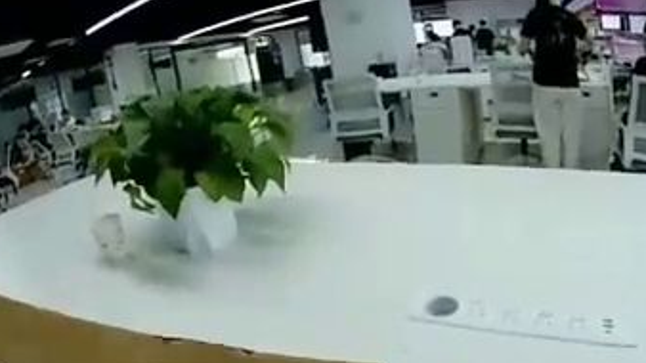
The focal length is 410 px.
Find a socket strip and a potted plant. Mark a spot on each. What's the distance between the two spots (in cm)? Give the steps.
Socket strip: pixel (476, 314), depth ~ 42.1 cm
Potted plant: pixel (184, 151), depth ~ 64.3 cm
Offset across the image ~ 43.8 cm
Depth offset = 64.3 - 42.1 = 22.2 cm
Straight-line distance = sqrt(offset across the image**2 + depth offset**2) = sqrt(43.8**2 + 22.2**2) = 49.1 cm
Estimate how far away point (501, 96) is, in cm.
260.0
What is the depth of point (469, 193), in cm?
76.3
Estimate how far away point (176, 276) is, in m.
0.663
